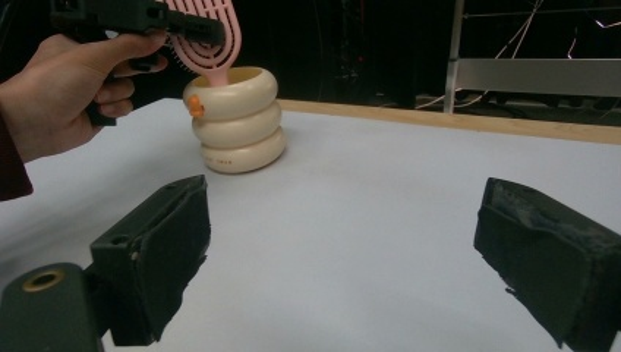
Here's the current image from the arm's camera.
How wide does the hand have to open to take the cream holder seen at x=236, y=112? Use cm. Probably around 9.5 cm.
